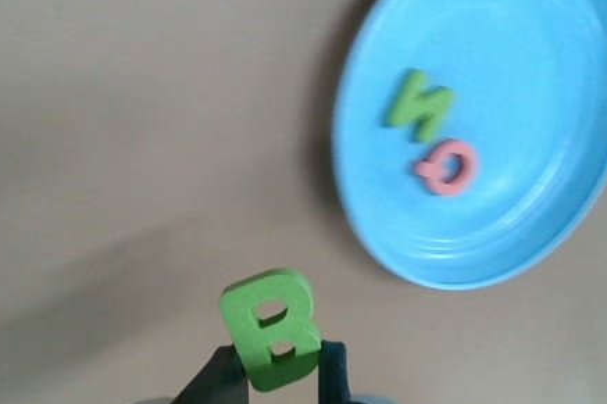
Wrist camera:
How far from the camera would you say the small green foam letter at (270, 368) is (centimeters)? 15.0 cm
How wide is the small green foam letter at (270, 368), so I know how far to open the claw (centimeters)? 2.4 cm
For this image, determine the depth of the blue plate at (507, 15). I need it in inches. 11.4 in
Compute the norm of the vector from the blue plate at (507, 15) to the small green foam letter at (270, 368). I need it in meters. 0.230 m
